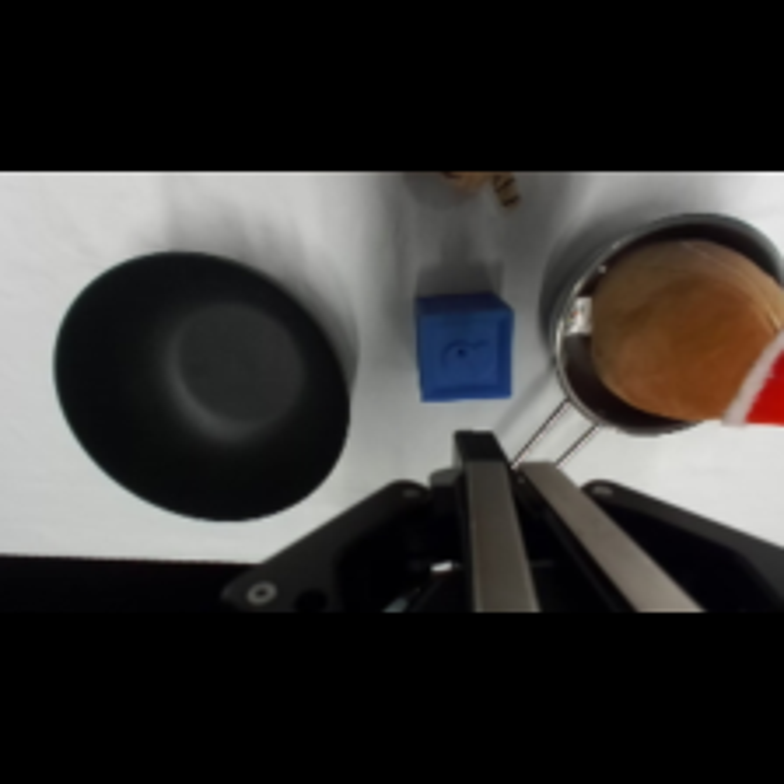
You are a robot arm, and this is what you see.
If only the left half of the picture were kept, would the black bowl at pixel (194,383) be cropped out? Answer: no
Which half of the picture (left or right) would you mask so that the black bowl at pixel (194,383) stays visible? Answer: right
